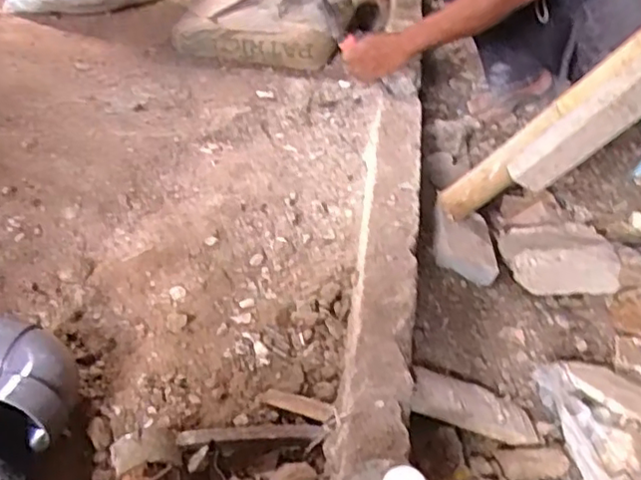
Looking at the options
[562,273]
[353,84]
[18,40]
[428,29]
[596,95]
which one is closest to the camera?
[596,95]

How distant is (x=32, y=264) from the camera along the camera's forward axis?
101.5 centimetres

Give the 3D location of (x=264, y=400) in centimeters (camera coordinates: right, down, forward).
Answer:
(-7.2, 20.7, 83.9)

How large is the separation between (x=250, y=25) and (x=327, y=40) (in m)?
0.198

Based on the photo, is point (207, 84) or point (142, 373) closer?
point (142, 373)

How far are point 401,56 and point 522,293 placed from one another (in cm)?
57.5

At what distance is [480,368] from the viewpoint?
971mm

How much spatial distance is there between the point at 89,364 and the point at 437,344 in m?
0.495

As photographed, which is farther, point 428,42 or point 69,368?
point 428,42

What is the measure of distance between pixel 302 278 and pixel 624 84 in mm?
548

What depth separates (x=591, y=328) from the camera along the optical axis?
3.540 ft

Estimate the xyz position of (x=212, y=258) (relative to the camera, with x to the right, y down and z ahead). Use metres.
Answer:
(-0.173, 0.029, 1.035)

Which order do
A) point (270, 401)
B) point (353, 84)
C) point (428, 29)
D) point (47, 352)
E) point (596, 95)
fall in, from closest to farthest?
point (47, 352)
point (270, 401)
point (596, 95)
point (428, 29)
point (353, 84)

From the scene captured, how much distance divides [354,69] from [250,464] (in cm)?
95.6

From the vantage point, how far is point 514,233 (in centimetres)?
122.2

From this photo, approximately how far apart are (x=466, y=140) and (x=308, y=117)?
0.359m

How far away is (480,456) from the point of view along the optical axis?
83.3 cm

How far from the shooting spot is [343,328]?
95.7 cm

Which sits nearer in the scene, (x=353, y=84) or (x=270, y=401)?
(x=270, y=401)

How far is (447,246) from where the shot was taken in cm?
110.0

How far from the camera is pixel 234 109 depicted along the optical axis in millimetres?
1465

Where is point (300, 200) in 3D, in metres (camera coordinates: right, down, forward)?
(-0.038, -0.074, 1.207)

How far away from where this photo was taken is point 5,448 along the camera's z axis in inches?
29.10
